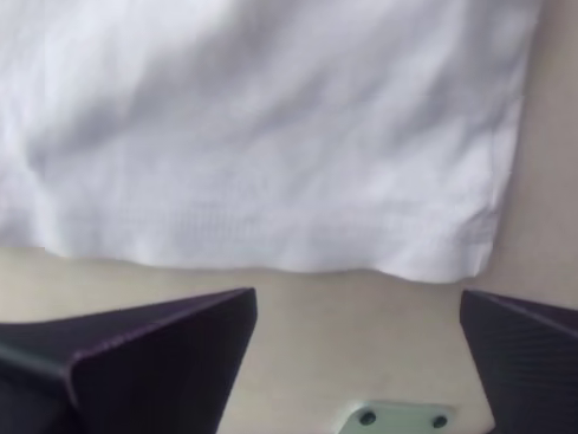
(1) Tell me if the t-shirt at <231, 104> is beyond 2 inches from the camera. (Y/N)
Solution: Y
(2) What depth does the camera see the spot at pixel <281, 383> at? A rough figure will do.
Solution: approx. 6 inches
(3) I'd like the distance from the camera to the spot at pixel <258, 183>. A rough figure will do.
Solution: approx. 5 inches
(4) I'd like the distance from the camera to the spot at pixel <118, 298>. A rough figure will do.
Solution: approx. 5 inches
